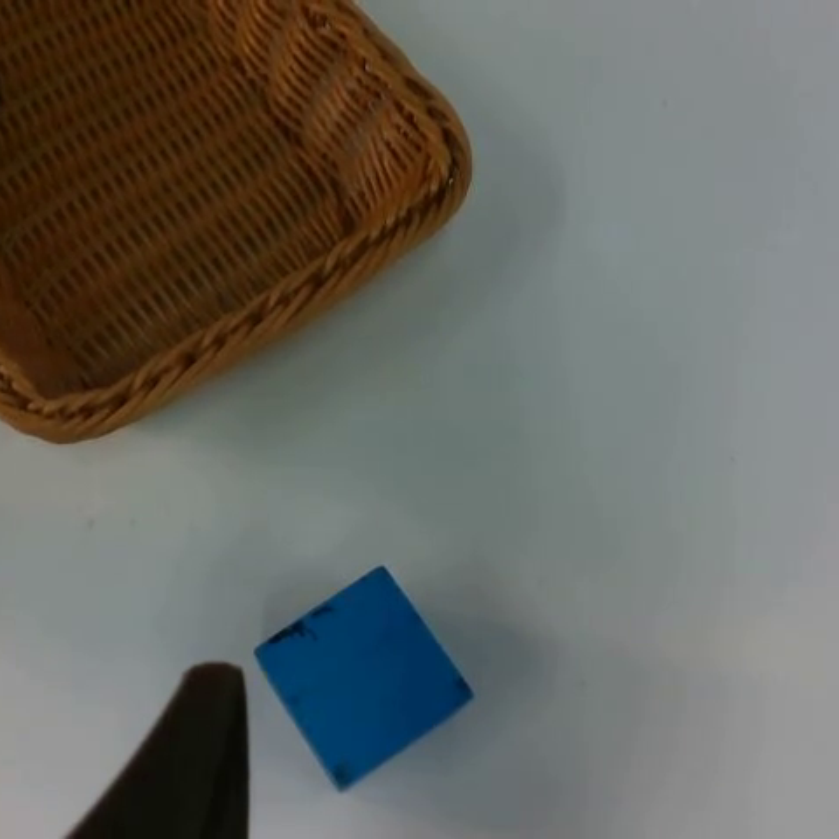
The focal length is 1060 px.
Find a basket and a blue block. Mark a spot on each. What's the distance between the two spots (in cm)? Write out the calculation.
Basket: pixel (193, 170), depth ≈ 43.4 cm
Blue block: pixel (359, 672), depth ≈ 32.7 cm
Offset across the image ≈ 19.2 cm
Depth offset = 43.4 - 32.7 = 10.7 cm
Straight-line distance = √(offset across the image² + depth offset²) = √(19.2² + 10.7²) = 22.0 cm
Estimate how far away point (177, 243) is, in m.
0.423
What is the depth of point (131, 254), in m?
0.421
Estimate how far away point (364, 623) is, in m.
0.332
